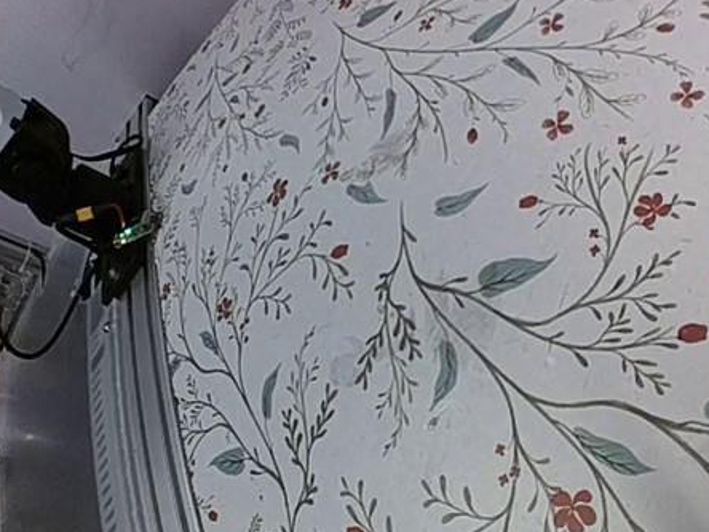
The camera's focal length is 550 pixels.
Camera distance of the point at (364, 448)? Answer: 8.4 inches
Depth estimate for the point at (278, 352), please. Answer: 10.7 inches
So how far away from us is the point at (184, 32) in this picture? Answer: 23.9 inches
depth of the point at (24, 393) Answer: 24.4 inches
